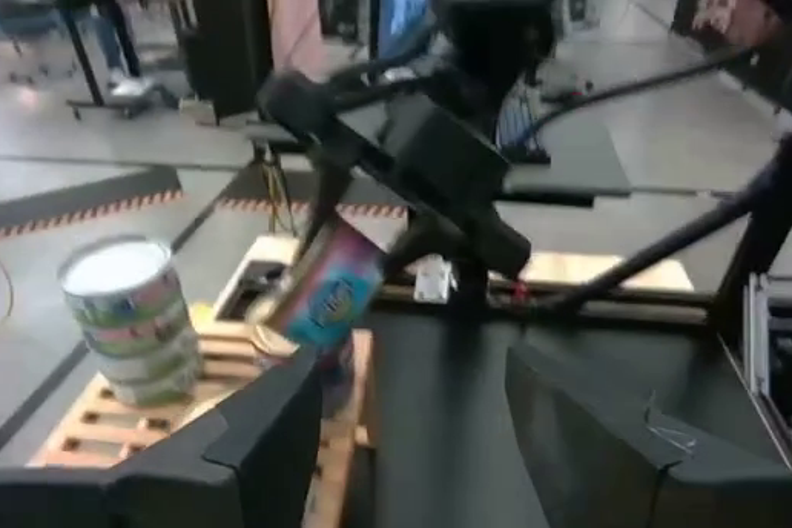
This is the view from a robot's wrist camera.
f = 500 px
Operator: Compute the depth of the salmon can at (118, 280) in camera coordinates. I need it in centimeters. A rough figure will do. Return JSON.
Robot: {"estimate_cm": 38}
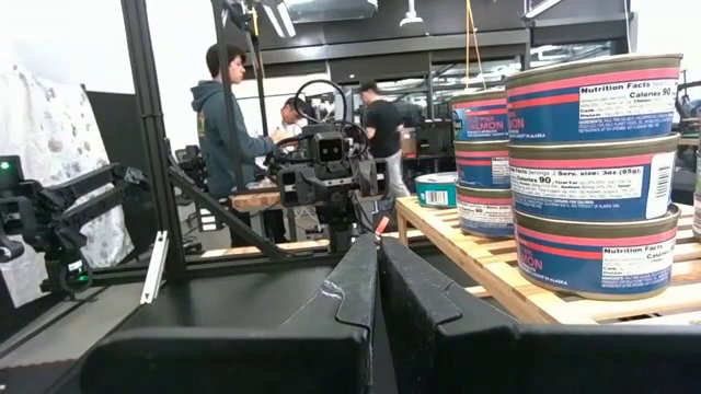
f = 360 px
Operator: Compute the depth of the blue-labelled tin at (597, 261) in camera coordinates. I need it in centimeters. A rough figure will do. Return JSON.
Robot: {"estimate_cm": 18}
